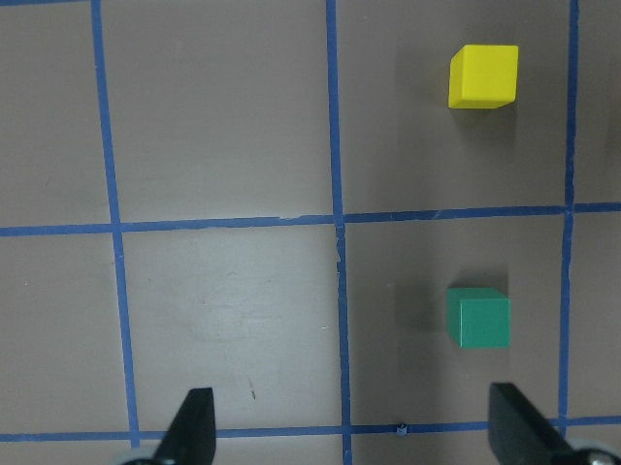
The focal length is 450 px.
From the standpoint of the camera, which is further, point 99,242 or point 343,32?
point 99,242

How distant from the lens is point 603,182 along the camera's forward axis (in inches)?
18.50

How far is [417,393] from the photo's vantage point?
0.501 m

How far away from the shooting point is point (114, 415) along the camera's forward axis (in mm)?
511

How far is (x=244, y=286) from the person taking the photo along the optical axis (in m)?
0.490

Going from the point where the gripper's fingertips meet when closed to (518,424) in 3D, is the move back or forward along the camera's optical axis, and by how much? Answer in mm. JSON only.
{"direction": "back", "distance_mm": 37}

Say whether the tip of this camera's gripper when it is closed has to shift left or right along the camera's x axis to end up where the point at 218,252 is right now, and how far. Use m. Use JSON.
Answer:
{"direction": "left", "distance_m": 0.116}

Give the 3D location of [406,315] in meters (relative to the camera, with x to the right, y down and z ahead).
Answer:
(0.100, 0.092, 0.491)

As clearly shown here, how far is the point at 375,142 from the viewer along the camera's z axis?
469 millimetres

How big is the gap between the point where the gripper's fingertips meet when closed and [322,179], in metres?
0.334

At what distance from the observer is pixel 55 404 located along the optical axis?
511mm

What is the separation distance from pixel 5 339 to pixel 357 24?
51.6 centimetres

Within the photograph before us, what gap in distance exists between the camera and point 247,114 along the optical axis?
468 mm

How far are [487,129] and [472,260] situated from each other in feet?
0.454

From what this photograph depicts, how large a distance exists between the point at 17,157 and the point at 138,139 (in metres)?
0.132

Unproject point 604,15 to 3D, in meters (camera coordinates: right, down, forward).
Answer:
(0.293, -0.219, 0.450)

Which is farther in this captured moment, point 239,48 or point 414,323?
point 414,323

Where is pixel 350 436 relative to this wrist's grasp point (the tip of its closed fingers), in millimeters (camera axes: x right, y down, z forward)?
(29, 174, 348)

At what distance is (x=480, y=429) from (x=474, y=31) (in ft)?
1.413

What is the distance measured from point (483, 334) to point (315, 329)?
0.174 m

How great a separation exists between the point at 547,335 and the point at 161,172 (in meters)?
0.454

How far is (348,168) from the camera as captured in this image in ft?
1.552

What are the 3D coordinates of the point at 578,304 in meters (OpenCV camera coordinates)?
(0.286, 0.079, 0.486)

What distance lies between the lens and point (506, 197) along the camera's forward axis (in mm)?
474
